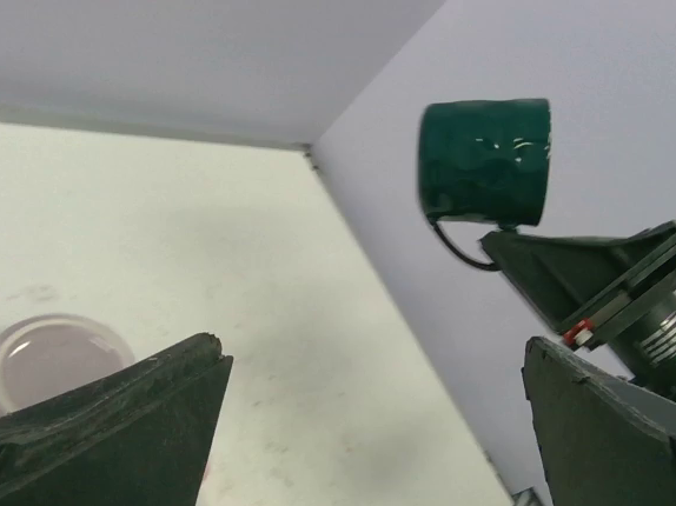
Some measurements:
the green mug horizontal side vs hand: Right.
end effector to the green mug axial: 8in.
